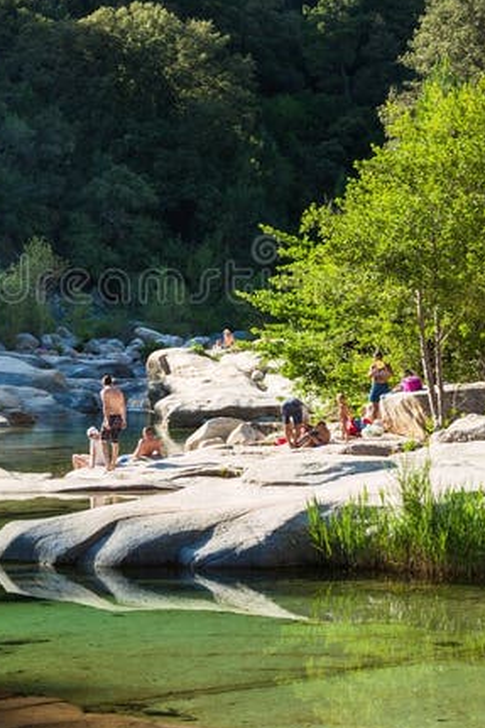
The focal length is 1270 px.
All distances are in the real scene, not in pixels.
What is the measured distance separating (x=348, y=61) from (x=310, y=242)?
59994 mm

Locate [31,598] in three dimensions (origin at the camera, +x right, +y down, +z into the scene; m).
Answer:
(-1.76, 1.95, 10.65)

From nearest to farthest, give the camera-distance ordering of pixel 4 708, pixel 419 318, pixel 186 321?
pixel 4 708, pixel 419 318, pixel 186 321

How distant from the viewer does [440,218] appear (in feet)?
64.5

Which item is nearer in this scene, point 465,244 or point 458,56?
point 465,244

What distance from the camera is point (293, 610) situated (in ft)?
33.1

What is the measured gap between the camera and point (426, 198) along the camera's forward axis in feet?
64.8

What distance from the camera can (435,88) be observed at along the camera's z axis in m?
24.9

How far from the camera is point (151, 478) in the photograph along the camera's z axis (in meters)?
16.2

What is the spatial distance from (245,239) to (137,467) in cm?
4985

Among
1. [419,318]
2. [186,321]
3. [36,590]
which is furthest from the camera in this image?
[186,321]

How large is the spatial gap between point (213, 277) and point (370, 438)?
142 ft

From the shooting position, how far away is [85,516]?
12727mm

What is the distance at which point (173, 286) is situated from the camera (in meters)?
58.5

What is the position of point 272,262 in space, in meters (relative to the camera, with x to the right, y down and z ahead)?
(1.58, -5.30, 65.92)

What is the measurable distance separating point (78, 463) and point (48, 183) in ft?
139

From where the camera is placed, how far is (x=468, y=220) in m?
20.8

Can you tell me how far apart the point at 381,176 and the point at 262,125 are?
53987mm

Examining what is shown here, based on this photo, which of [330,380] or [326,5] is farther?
[326,5]

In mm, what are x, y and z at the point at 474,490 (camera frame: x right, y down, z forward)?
(2065, 1122, 11531)

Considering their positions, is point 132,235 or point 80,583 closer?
point 80,583

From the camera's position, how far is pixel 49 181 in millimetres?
60440

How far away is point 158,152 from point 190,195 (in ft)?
9.18
